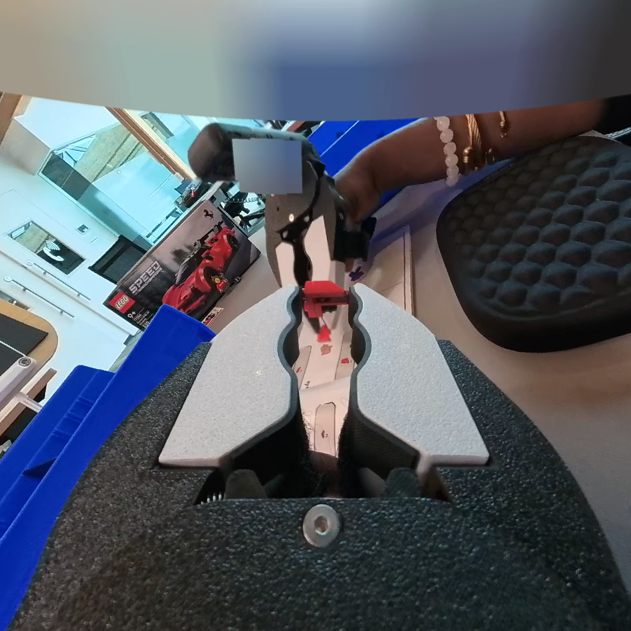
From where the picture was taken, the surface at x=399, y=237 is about 32.9 cm away.
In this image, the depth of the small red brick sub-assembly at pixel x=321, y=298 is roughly 14.0 cm.
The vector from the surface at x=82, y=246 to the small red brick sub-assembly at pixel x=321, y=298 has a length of 586.4 cm.
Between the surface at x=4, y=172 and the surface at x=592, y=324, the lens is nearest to the surface at x=592, y=324.
